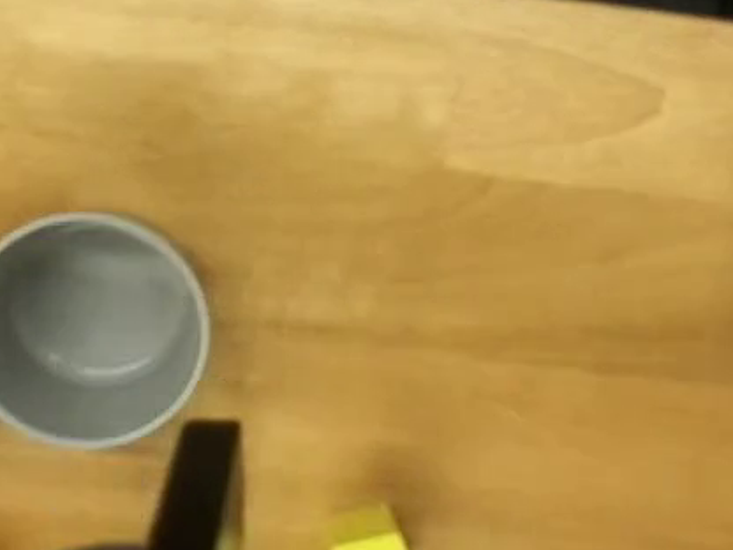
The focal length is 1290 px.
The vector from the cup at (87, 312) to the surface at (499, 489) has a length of 18 cm.
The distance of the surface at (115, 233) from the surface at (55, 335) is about 5 cm.
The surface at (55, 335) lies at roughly 51 cm from the camera.
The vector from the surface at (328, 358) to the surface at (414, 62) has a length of 12 cm.
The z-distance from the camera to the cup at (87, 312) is 51 cm.
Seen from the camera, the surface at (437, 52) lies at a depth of 50 cm.
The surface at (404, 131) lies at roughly 51 cm from the camera.
